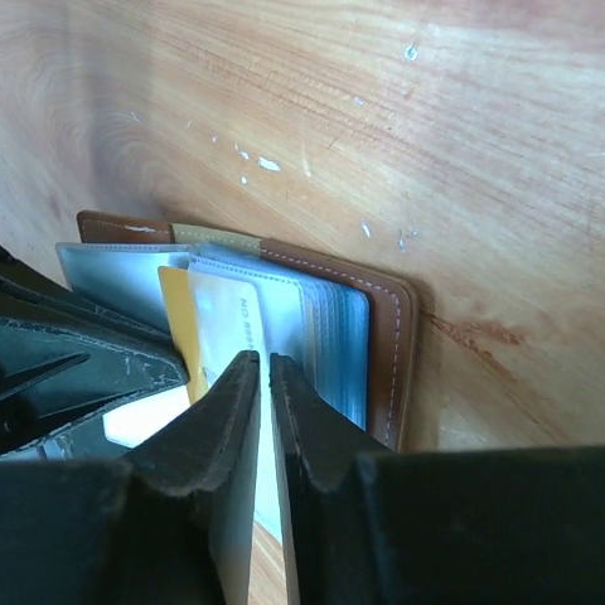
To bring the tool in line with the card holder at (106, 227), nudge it left.
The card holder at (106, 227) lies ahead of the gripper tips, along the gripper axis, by 3 inches.
